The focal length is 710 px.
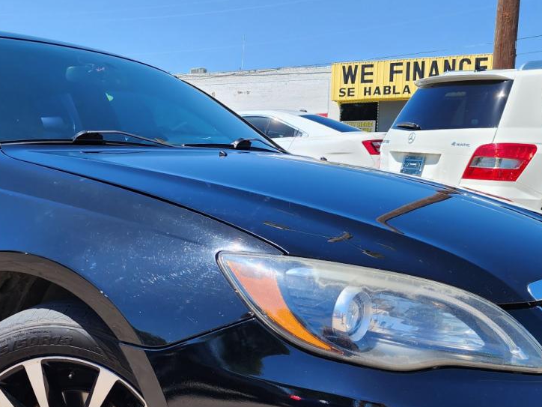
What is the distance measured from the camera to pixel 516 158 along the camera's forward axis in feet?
20.1

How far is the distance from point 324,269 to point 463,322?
0.30 meters

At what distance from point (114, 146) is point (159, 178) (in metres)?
0.55

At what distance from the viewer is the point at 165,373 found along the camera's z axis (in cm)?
146

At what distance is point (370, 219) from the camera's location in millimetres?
1710

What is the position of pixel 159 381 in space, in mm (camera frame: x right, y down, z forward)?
(-237, 378, 1468)

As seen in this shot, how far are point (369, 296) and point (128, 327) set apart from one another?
1.70ft

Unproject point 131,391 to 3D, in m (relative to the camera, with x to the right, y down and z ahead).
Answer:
(-0.32, 0.44, 1.59)

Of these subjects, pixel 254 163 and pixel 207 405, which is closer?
pixel 207 405

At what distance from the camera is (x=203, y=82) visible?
33.6 m

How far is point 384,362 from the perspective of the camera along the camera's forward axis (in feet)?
4.54

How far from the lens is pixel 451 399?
1370 mm

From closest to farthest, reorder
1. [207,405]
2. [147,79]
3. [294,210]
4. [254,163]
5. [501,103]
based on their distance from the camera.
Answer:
[207,405], [294,210], [254,163], [147,79], [501,103]

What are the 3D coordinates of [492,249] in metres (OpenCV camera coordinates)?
(0.52, 0.11, 1.74)

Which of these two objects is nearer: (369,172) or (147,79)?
(369,172)

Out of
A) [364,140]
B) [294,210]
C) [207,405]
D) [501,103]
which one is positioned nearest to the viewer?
[207,405]

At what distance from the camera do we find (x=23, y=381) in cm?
174

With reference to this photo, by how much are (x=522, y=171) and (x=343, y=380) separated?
5.14 metres

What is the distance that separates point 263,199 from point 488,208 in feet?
2.58

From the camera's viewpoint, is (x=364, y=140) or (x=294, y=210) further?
(x=364, y=140)

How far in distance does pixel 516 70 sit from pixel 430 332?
18.0 feet

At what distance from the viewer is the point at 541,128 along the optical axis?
20.6 ft

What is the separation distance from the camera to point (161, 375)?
1465 mm
